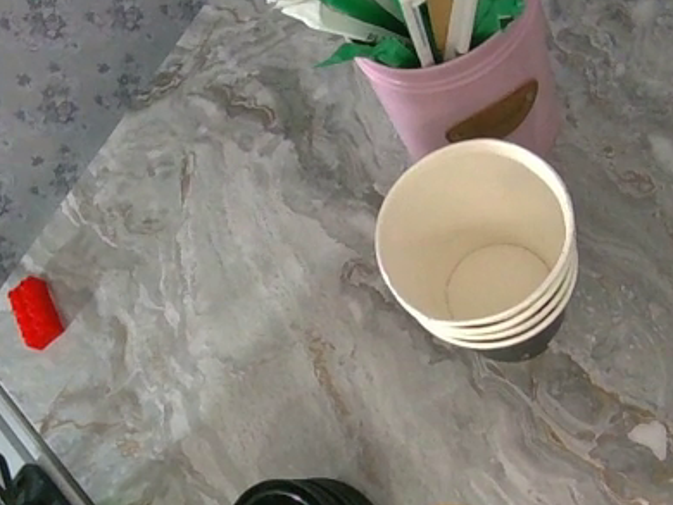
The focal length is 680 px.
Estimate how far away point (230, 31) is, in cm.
63.2
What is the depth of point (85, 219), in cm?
64.8
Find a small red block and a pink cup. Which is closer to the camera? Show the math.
Small red block: at (31, 297), depth ≈ 62.1 cm
Pink cup: at (490, 93), depth ≈ 36.8 cm
Depths: 36.8 < 62.1
Closer: pink cup
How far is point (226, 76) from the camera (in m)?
0.62
